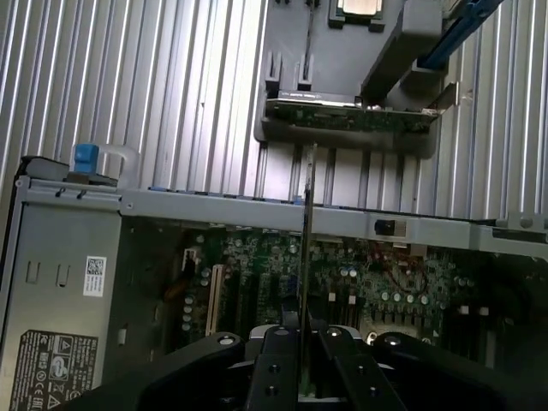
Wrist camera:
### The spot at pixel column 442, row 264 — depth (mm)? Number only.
358

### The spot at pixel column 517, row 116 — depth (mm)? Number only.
387

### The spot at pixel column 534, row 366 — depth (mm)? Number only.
290

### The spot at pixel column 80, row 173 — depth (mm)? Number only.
225

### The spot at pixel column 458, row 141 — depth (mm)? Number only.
385

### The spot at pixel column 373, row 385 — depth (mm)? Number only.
77

